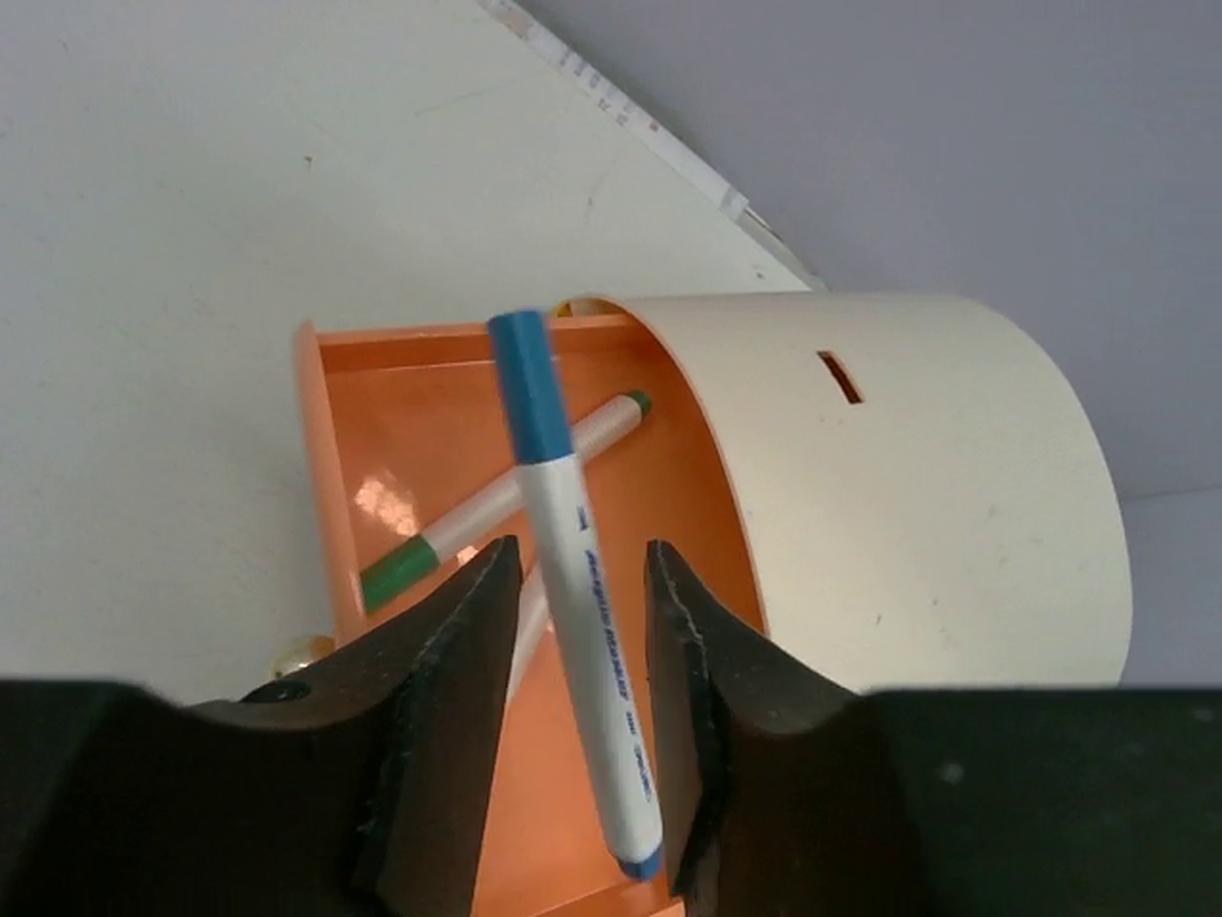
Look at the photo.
Tell me the width of the blue-capped marker in the real world. (Unit: cm) Format: JSON
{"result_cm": 1.1}
Roughly how long would you say the blue-capped marker is? (Unit: cm) Format: JSON
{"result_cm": 11.8}
What's the range from the camera to the blue-capped marker? (Unit: cm) Format: JSON
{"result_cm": 14.0}
